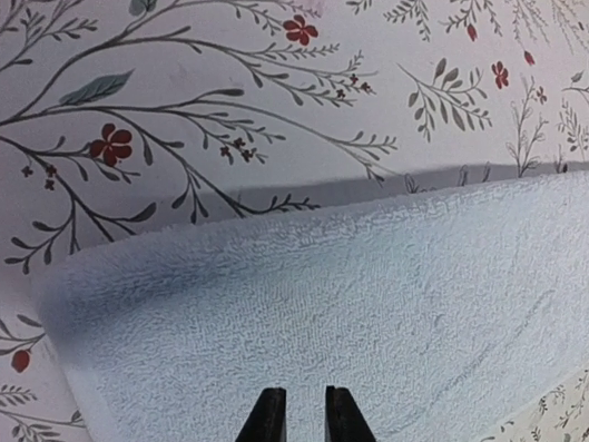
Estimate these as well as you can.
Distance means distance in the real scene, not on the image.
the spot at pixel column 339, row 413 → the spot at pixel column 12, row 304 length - 0.12 m.
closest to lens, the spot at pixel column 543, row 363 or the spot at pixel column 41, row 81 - The spot at pixel column 41, row 81.
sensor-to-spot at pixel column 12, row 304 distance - 0.12 m.
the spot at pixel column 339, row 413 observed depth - 0.08 m.
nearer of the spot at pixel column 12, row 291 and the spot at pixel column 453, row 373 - The spot at pixel column 12, row 291.
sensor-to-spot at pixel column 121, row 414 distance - 0.13 m.
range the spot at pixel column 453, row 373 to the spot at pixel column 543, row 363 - 0.10 m.
